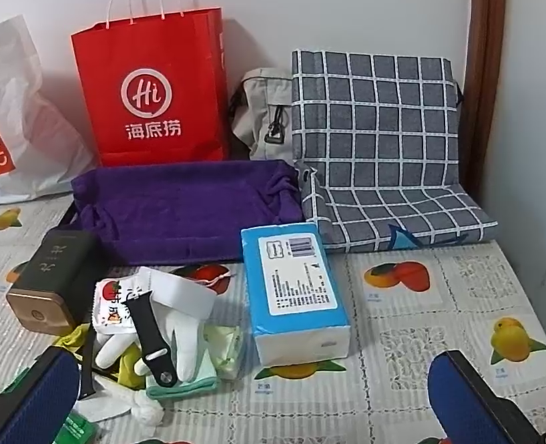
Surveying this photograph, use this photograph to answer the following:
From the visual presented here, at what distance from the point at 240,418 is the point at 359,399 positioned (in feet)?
0.363

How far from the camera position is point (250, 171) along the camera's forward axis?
0.659 metres

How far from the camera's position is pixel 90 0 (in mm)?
618

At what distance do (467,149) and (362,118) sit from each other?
313mm

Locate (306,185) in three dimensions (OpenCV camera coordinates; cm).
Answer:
(4.7, -5.2, 58.2)

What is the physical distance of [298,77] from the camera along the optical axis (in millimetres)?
578

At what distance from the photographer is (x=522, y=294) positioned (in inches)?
17.83

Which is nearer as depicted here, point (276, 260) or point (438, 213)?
point (276, 260)

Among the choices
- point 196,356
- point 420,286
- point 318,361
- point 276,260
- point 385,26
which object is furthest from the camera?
point 385,26

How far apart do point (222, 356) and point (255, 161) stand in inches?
14.55

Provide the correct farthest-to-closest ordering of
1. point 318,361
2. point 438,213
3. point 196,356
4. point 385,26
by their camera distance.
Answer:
point 385,26
point 438,213
point 318,361
point 196,356

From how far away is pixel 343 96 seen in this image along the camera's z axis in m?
0.585

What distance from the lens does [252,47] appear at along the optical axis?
2.289 feet

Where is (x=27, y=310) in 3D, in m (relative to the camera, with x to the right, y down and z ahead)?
(-0.276, 0.098, 0.395)

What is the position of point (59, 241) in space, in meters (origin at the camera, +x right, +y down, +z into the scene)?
(-0.261, 0.023, 0.455)

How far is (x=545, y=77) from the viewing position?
1.737ft

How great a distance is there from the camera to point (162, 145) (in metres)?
0.668

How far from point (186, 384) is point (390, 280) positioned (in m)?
0.267

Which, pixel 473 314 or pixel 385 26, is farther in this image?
pixel 385 26

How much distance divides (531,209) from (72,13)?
35.28 inches

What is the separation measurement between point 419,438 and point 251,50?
0.657 metres

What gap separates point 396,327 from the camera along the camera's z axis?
1.375 ft

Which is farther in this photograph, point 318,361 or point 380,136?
point 380,136
